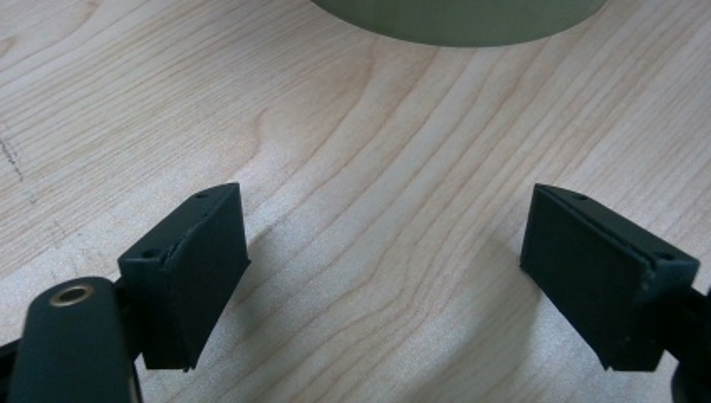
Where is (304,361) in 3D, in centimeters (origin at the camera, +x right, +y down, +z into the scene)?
(-1.3, 4.0, 9.0)

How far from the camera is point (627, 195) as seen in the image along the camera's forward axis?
0.110 metres

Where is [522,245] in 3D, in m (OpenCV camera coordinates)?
(0.047, 0.012, 0.102)

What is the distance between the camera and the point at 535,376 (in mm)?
88

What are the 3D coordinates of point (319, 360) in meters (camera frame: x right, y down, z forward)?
(-0.009, 0.039, 0.090)

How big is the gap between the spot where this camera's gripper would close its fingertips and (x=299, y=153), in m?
0.036

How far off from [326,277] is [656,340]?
7.1 cm

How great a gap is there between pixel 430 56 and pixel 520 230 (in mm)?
73

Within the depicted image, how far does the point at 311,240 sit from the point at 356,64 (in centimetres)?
7.0

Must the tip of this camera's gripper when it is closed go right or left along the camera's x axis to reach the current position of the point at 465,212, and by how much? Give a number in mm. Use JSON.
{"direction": "right", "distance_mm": 23}

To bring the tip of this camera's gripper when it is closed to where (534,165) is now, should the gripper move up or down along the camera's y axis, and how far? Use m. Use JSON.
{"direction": "up", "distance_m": 0.019}

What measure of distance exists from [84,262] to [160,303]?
0.190ft

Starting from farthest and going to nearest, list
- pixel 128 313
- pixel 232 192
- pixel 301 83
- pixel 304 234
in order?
pixel 301 83 → pixel 304 234 → pixel 232 192 → pixel 128 313

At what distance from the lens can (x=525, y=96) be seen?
5.02 inches

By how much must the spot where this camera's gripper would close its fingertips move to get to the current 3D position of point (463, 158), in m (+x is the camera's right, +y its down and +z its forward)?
(0.025, -0.021, 0.002)

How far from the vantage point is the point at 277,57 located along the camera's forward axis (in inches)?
5.34

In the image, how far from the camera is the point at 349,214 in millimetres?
108

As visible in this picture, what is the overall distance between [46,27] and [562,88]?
199mm

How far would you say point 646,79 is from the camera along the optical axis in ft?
0.431

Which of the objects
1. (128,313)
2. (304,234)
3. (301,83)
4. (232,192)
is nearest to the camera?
(128,313)

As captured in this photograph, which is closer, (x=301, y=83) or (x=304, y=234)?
(x=304, y=234)

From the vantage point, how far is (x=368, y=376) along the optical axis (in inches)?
3.48

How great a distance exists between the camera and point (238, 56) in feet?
0.447

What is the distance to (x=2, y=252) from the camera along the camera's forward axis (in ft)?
0.335

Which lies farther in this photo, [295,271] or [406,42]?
[406,42]

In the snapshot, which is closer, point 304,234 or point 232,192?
point 232,192

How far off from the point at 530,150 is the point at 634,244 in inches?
2.40
